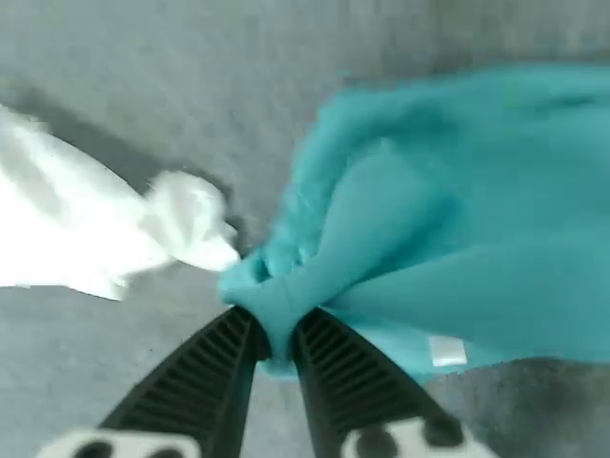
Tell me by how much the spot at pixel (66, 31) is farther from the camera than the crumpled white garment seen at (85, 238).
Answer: 4.9 cm
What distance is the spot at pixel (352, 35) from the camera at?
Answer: 26.9 cm
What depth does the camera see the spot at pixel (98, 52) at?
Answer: 29.4 cm
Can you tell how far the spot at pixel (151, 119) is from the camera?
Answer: 28.7 cm
